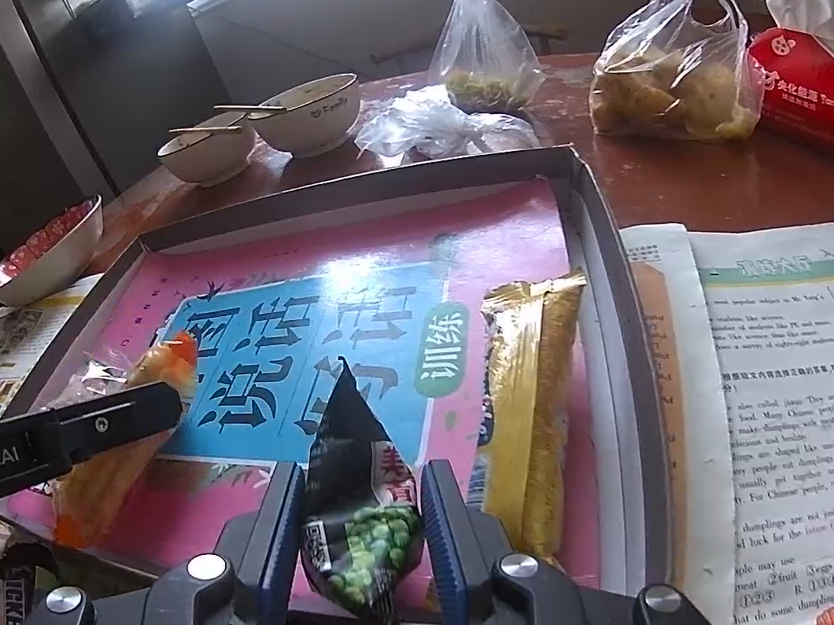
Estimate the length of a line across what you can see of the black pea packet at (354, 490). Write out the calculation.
True size ~ 2.5 cm
Edges: (306, 488), (416, 494)
Size in pixels = sqrt((416 - 306)**2 + (494 - 488)**2) = 110 px
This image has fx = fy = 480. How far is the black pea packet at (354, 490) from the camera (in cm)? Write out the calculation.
Distance from the camera = focal length * true size / size in pixels = 480 * 2.5 / 110 = 10.9 cm
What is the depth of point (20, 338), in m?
0.388
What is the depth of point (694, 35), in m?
0.235
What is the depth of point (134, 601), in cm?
7.0
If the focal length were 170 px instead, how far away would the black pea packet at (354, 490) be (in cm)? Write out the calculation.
Distance from the camera = focal length * true size / size in pixels = 170 * 2.5 / 110 = 3.9 cm
